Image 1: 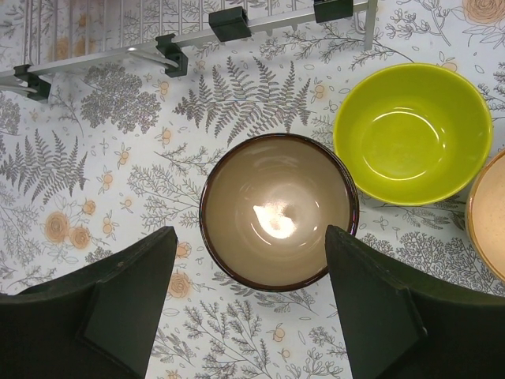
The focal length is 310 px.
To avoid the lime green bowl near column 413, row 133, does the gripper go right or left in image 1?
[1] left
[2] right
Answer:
[1] left
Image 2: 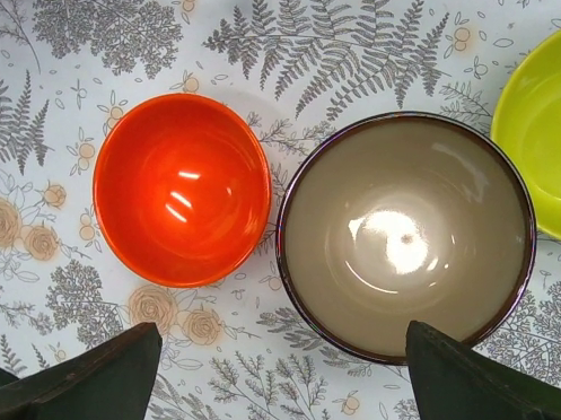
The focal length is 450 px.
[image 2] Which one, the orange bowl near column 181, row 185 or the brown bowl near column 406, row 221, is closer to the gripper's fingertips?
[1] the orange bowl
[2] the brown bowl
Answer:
[2] the brown bowl
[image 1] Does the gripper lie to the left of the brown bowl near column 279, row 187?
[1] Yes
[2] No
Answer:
[1] Yes
